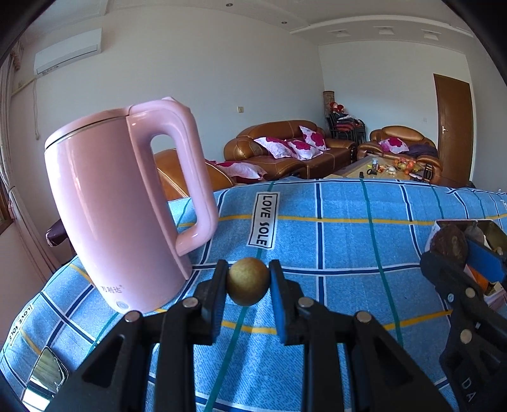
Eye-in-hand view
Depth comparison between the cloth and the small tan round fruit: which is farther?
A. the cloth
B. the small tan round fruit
A

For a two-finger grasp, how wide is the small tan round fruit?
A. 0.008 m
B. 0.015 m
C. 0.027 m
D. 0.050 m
C

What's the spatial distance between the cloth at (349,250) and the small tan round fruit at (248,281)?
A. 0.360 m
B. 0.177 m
B

